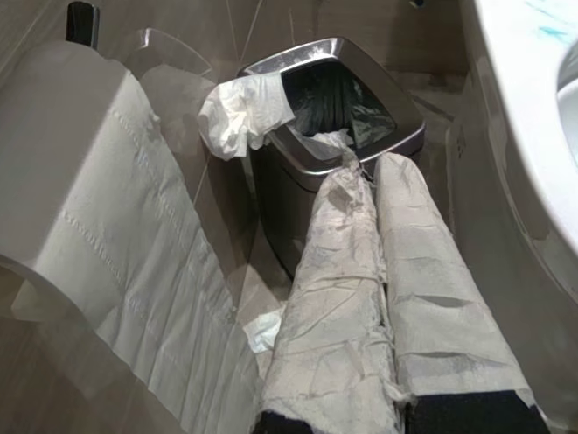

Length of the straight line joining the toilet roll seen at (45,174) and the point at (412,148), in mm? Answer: 483mm.
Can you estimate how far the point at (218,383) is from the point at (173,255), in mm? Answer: 137mm.
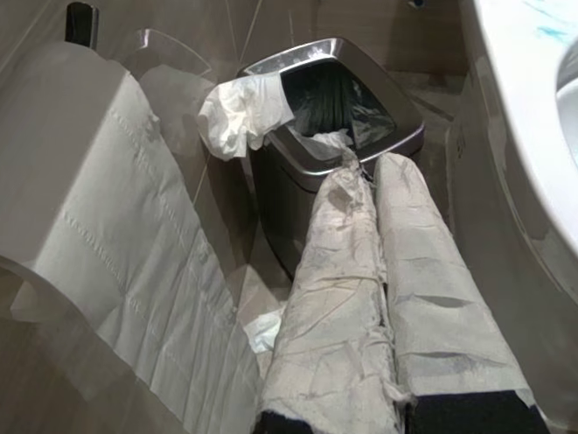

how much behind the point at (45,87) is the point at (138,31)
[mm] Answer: 222mm.
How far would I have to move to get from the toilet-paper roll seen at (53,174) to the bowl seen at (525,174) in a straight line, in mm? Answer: 366mm.
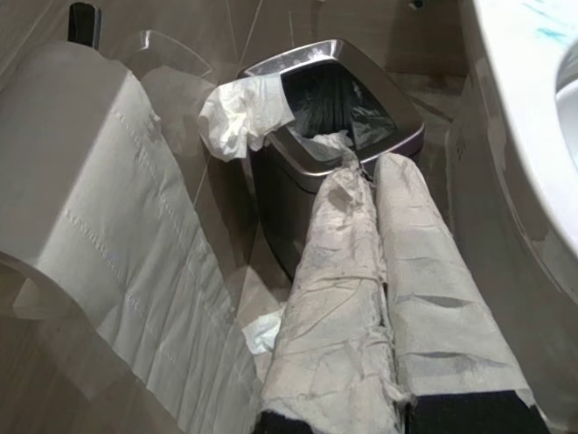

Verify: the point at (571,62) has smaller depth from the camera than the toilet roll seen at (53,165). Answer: No.
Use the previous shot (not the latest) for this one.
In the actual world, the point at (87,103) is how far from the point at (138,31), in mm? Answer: 243mm.
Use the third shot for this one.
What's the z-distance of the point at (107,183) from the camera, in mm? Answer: 240mm.
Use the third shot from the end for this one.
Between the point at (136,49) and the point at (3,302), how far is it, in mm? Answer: 284mm.
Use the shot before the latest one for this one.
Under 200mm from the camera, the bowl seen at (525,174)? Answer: No.
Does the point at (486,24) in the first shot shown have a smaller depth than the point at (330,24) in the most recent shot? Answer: Yes.
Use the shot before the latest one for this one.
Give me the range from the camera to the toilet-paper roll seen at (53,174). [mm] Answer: 217mm.
